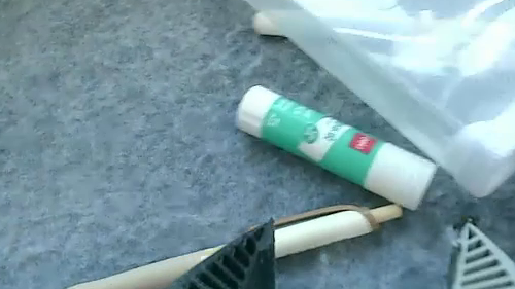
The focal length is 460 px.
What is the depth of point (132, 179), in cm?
20.0
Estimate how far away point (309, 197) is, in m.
0.188
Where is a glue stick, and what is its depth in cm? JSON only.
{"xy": [388, 171], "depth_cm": 17.2}
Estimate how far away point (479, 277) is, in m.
0.095
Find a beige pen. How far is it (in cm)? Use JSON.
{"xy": [339, 226], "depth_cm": 17.3}
